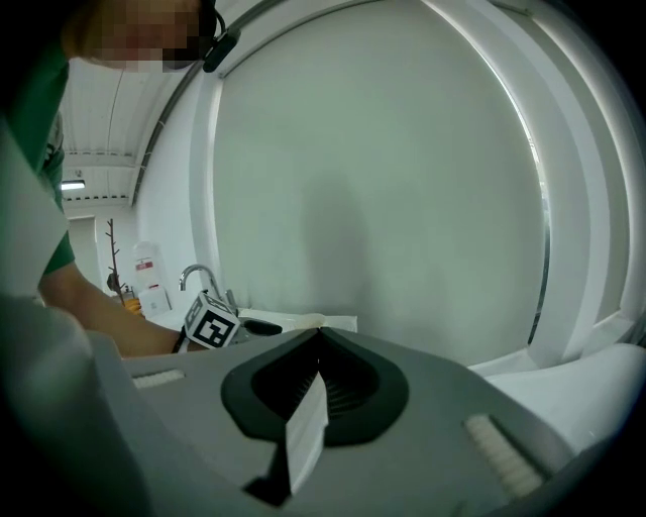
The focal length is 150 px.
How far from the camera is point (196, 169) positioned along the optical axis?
0.696 m

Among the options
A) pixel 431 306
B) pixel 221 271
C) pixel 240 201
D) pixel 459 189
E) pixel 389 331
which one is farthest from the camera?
pixel 221 271

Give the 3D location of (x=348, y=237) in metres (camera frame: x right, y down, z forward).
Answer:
(0.083, -0.058, 0.485)

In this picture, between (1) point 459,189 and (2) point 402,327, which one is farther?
(2) point 402,327

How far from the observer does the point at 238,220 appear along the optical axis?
26.58 inches

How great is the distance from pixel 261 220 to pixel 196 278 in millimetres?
587

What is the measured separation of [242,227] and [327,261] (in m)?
0.447

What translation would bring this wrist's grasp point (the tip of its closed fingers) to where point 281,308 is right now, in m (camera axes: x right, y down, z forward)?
(-0.175, 0.176, 0.521)

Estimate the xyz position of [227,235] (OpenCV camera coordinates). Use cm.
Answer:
(-50.2, -10.5, 72.3)

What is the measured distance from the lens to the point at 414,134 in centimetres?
35.7

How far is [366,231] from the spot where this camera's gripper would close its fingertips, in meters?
0.403

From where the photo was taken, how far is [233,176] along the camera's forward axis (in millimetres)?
663

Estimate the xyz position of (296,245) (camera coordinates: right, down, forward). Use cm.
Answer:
(-10.0, -3.7, 56.2)

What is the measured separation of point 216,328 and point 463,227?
617mm

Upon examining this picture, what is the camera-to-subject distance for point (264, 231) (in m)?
0.614

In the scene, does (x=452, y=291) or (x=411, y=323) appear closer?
(x=452, y=291)

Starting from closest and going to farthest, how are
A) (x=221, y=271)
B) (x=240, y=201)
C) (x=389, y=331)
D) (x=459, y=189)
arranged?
(x=459, y=189)
(x=389, y=331)
(x=240, y=201)
(x=221, y=271)

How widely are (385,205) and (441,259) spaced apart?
234mm

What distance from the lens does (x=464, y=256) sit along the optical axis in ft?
1.169

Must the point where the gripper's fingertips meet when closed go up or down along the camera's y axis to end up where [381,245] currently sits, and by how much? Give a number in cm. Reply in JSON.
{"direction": "up", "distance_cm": 8.3}

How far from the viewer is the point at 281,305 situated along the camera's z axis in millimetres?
625

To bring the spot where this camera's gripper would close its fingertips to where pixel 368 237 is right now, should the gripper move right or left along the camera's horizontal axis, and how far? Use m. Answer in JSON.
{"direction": "right", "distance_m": 0.150}

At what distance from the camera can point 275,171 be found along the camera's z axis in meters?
0.560

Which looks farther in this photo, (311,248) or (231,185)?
(231,185)

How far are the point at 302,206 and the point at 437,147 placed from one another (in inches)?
19.11

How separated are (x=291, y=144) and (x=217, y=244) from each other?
64.9cm

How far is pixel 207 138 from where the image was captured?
0.724 meters
